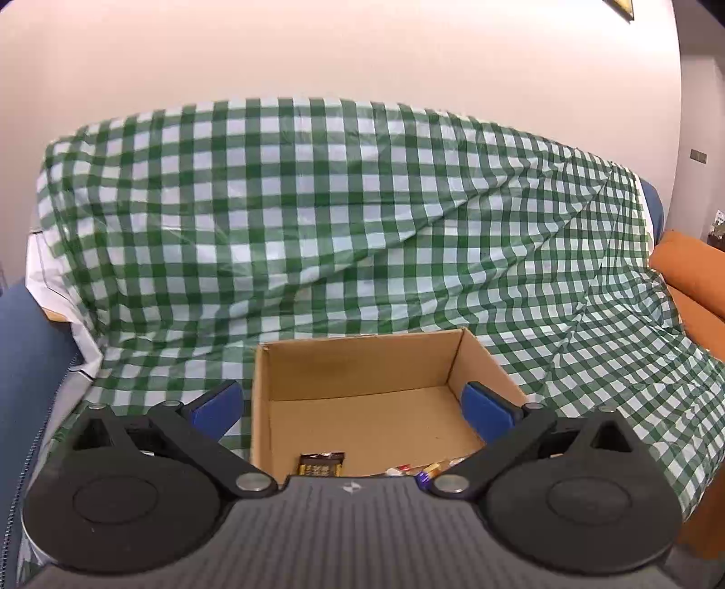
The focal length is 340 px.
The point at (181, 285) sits 52.9cm from the camera.
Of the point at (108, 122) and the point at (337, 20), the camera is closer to the point at (108, 122).
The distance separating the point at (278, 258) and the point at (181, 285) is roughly 17.8cm.
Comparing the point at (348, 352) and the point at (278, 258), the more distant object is the point at (278, 258).
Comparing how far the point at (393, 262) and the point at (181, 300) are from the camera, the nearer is the point at (181, 300).
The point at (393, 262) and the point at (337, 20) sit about 57.5cm from each other.
